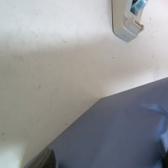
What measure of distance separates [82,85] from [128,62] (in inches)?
4.83

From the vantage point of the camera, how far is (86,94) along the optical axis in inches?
8.42

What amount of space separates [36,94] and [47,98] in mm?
13

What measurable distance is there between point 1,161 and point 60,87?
87mm

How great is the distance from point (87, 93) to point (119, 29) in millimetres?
134

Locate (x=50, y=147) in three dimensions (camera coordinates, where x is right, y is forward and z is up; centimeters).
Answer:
(-3.2, 15.9, -5.9)

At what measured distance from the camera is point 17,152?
16.1 cm

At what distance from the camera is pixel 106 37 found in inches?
10.14

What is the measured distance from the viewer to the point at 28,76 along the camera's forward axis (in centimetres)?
17.6

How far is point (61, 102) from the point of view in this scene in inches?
7.55

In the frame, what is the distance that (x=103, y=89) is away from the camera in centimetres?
23.4

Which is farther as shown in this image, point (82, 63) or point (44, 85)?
point (82, 63)

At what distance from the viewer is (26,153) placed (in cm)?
16.5

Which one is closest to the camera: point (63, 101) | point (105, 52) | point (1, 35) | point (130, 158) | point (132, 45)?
point (130, 158)

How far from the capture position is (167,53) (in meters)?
0.41

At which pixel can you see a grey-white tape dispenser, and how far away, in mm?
(128, 9), 257 mm

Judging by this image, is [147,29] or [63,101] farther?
[147,29]

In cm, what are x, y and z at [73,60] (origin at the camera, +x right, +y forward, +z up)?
(-1.3, 21.1, 3.2)
